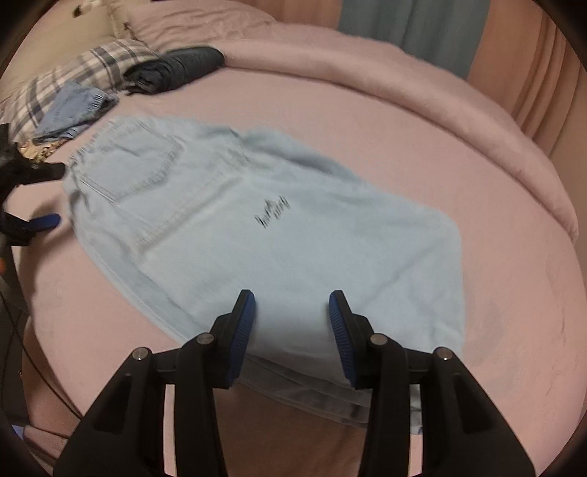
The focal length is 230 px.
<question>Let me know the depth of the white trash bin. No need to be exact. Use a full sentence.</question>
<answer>This image doesn't seem to have a white trash bin in it.</answer>
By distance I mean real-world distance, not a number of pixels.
<question>what is distance between the spot at 189,193 and the spot at 486,269
No need to be exact. Use a full sentence.</question>
<answer>Taking depth into account, the spot at 189,193 and the spot at 486,269 are 314 mm apart.</answer>
<question>Range to the spot at 401,305? No need to be exact. Use a full sentence.</question>
<answer>The spot at 401,305 has a depth from the camera of 143 mm.</answer>
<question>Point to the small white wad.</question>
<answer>I can't find the small white wad in this picture.</answer>
